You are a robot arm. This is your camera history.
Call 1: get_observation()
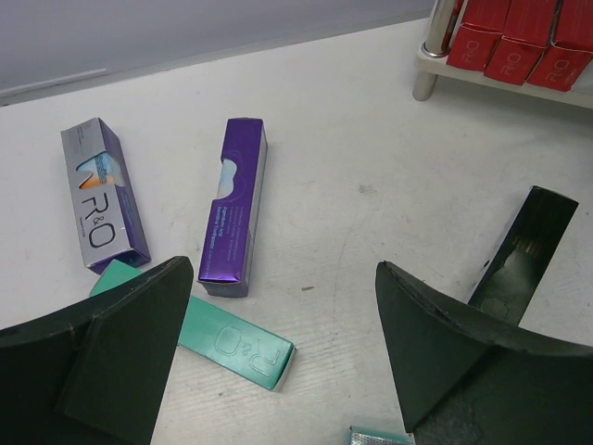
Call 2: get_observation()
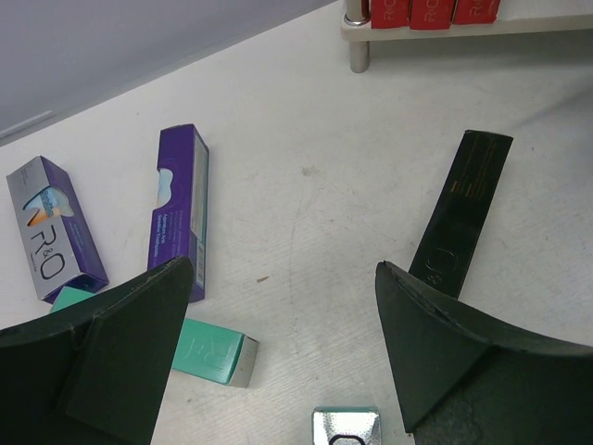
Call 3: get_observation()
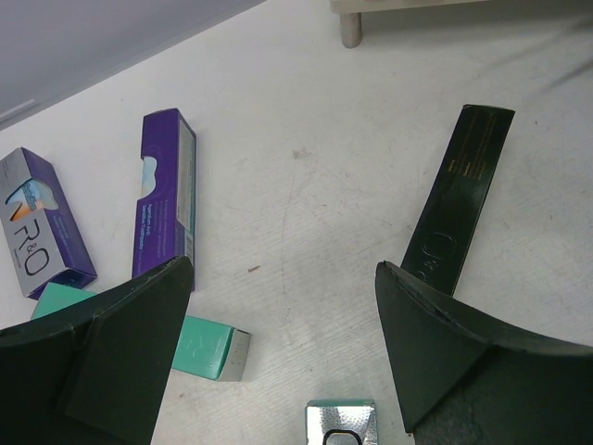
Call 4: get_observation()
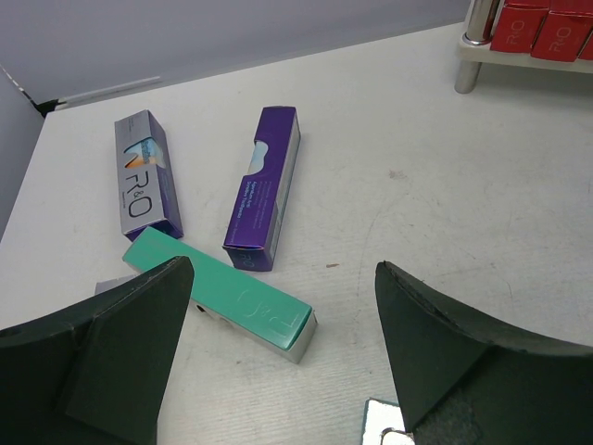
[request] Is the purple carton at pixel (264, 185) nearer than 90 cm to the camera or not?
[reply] Yes.
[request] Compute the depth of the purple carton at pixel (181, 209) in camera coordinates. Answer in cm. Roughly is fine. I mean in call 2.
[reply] 35 cm.
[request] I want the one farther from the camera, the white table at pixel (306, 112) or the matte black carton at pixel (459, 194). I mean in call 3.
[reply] The white table.
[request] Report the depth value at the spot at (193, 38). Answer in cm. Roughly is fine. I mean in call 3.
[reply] 50 cm.
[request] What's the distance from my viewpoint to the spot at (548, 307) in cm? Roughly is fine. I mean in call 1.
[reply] 33 cm.
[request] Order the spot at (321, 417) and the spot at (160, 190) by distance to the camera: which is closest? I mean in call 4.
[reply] The spot at (321, 417).
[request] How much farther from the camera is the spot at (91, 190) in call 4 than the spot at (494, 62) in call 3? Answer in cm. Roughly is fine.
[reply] 9 cm.
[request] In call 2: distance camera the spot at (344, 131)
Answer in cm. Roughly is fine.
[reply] 42 cm.
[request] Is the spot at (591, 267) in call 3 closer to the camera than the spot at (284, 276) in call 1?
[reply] Yes.
